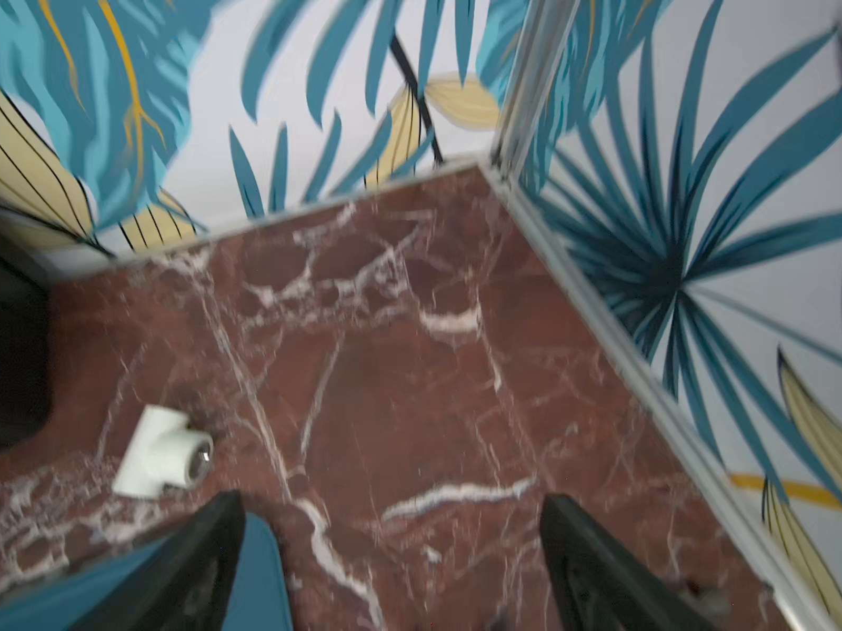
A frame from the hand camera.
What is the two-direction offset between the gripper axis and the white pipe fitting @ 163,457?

Left: 17.6 cm, down: 12.8 cm.

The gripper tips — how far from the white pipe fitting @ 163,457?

25.6 cm.

